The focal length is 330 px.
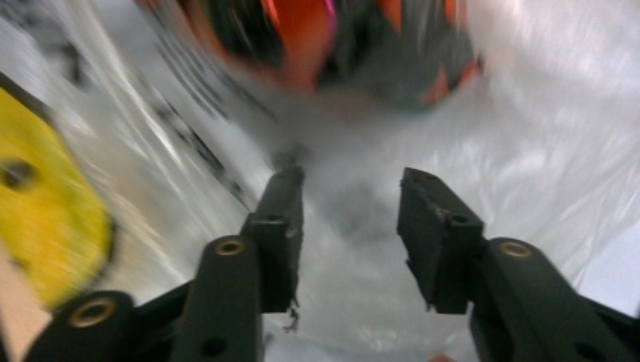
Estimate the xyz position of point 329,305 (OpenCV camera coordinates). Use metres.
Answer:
(0.004, 0.054, 0.142)

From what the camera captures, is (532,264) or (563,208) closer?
(532,264)

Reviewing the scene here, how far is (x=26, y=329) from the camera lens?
131mm

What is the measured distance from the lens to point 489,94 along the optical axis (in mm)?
203

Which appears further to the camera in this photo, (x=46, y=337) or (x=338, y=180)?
(x=338, y=180)

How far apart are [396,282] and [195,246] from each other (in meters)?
0.093

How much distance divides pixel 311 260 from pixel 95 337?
10.5 cm

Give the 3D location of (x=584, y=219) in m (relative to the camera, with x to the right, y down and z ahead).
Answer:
(0.127, 0.019, 0.156)

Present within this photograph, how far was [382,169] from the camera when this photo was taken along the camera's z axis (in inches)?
6.85

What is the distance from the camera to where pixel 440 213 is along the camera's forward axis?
3.05 inches

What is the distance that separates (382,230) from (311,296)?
4.5 cm

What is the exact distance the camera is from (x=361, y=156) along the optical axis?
178 millimetres

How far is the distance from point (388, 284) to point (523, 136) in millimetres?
118

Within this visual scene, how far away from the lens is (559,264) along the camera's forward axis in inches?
5.70

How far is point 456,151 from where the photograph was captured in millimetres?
182

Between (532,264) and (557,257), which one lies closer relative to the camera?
(532,264)

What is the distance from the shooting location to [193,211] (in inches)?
6.27
